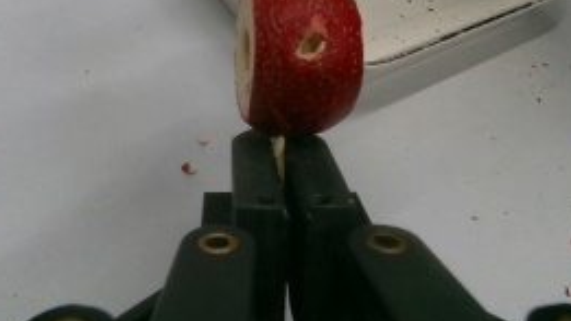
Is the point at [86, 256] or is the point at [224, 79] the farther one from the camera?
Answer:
The point at [224, 79].
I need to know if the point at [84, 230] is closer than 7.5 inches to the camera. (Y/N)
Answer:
Y.
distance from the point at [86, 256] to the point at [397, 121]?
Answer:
Approximately 4.2 inches.
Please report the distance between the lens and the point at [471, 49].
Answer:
Approximately 7.7 inches.
